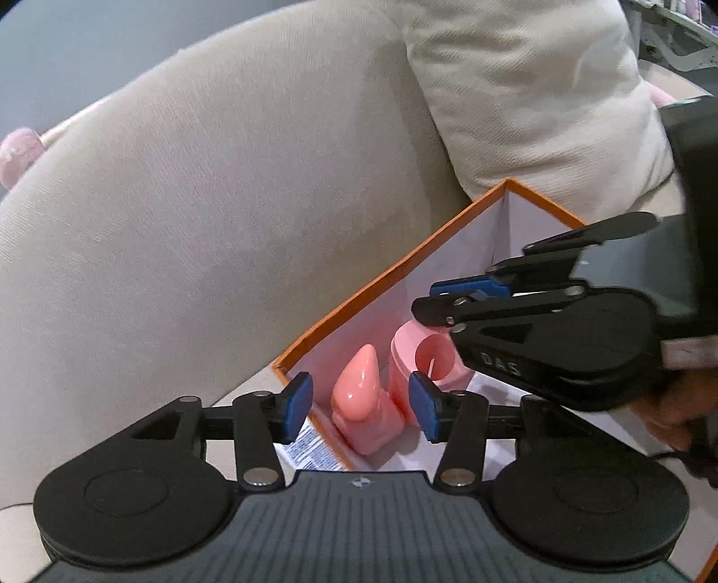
Could you tell me how far apart pixel x=294, y=134 and pixel x=389, y=176 really are? Roughly is fine.
As the crow flies, pixel x=294, y=134 to pixel x=389, y=176 is 0.10 m.

Could you tell me how far apart pixel x=554, y=104 and pixel x=237, y=420 really are? Roughly is fine.
As the crow flies, pixel x=554, y=104 to pixel x=237, y=420 is 0.35 m.

Could you tell me how far apart pixel x=270, y=21 and pixel x=419, y=88 really are? Roughly is fine.
As the crow flies, pixel x=270, y=21 to pixel x=419, y=88 is 0.16 m.

How far back from the lens is pixel x=270, y=21? Roughly is fine.
In this image, the depth of pixel x=270, y=21 is roughly 0.22 m.

distance from camera to pixel x=237, y=420? Roughly is fine.
Pixel x=237, y=420 is at a depth of 0.08 m.

